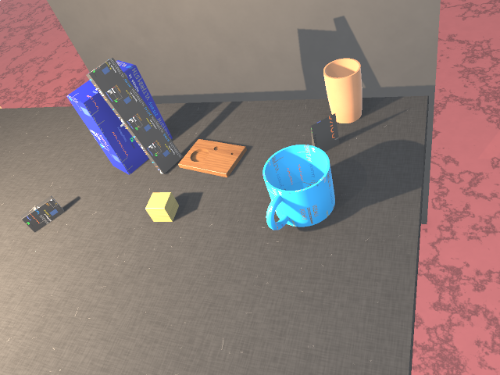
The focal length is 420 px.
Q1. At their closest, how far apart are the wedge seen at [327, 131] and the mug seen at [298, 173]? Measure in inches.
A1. 2.0

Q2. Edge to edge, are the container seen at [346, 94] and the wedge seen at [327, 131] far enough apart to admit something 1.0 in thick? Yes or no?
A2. yes

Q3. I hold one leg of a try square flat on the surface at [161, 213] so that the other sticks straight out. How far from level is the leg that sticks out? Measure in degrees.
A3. 0

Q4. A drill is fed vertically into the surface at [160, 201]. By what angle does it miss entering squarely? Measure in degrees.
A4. 0

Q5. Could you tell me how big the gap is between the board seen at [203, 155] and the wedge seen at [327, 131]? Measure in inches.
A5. 4.4

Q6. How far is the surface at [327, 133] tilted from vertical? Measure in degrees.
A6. 0

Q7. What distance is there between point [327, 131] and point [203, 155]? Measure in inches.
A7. 8.5

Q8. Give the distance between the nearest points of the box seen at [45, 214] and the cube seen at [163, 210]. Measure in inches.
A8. 7.1

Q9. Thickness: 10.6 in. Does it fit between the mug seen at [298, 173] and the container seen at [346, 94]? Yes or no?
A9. no

